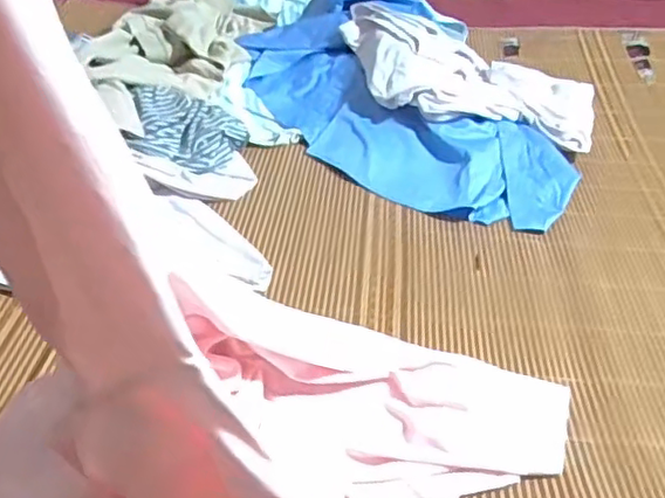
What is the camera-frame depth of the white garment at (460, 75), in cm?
99.4
